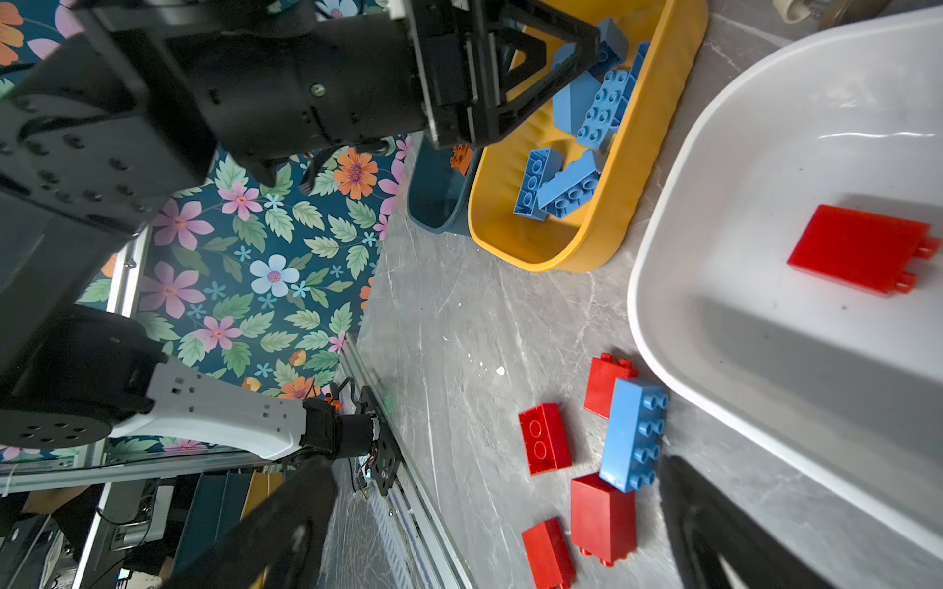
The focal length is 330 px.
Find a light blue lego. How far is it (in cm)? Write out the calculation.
Position in the image: (640, 399)
Endpoints: (607, 431), (658, 440)
Apparent size = √((658 − 607)² + (440 − 431)²) = 52 px
True size ≈ 3.5 cm
Distance = focal length × true size ÷ apparent size = 330 × 3.5 ÷ 52 = 22.2 cm
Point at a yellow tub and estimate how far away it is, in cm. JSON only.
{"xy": [574, 244], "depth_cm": 22.9}
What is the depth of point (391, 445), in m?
0.520
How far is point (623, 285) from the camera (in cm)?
26.8
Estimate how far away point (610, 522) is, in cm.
21.2
